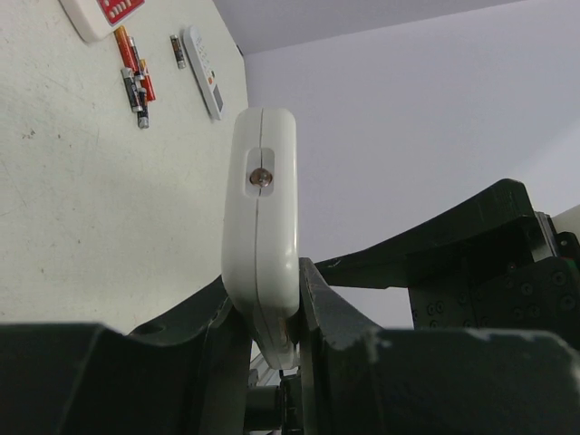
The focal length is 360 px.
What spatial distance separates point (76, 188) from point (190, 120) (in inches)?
10.70

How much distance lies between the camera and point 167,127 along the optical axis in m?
0.438

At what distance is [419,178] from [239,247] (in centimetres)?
81.5

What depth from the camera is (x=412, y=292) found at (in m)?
0.223

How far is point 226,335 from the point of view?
84 millimetres

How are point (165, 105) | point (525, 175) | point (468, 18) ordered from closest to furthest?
point (165, 105), point (525, 175), point (468, 18)

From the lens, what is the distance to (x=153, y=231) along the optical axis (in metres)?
0.378

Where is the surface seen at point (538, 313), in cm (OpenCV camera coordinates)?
(10.6, 3.9, 14.9)

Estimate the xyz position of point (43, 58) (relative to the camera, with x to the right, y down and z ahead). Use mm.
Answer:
(-179, -119, 257)

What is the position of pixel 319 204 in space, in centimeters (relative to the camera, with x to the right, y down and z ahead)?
(7.6, -4.2, 86.5)

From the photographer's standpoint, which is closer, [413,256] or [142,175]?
[413,256]

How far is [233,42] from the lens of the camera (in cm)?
82.0

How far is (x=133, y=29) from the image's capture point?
0.389m

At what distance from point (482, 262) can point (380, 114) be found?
2.440 feet

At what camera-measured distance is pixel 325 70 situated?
0.902 m

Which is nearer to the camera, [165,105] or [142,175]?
[142,175]

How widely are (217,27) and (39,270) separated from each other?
63.0 centimetres

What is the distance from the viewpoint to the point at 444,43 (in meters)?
0.848

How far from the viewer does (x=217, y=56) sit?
68.6 centimetres

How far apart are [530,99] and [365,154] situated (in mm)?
387

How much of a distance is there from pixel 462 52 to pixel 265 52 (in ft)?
1.601

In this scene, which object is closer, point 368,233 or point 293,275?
point 293,275

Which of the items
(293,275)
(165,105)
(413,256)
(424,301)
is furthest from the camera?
(165,105)
